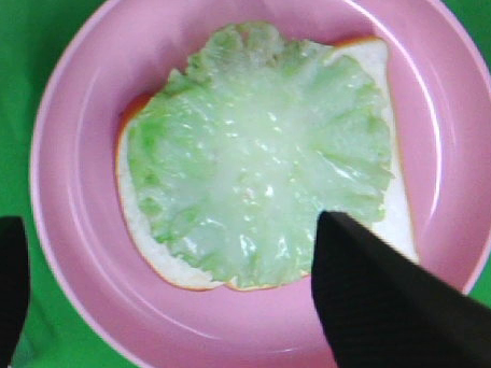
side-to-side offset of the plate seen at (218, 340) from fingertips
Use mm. Right: 26 millimetres.
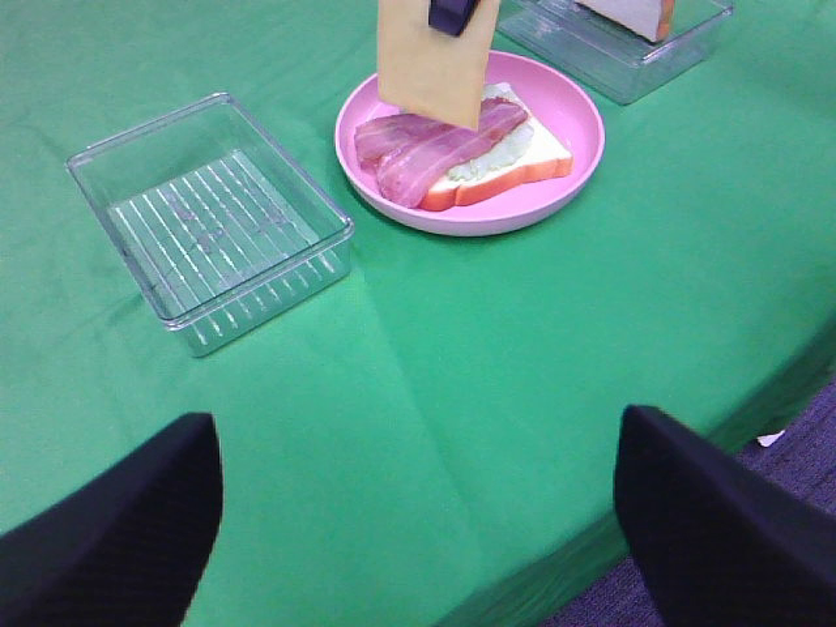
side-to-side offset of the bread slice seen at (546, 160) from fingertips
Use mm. Right: 107 millimetres.
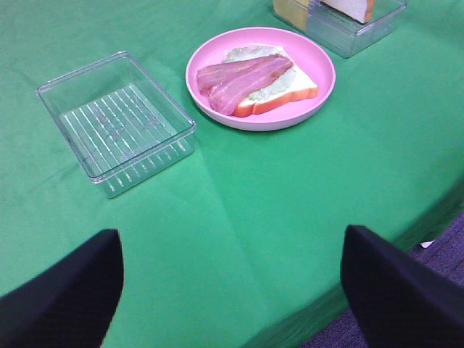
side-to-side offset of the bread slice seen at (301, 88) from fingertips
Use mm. Right: 105 millimetres.
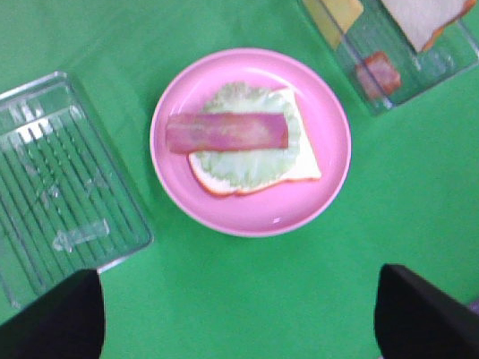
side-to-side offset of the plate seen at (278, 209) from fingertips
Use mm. Right: 48 millimetres.
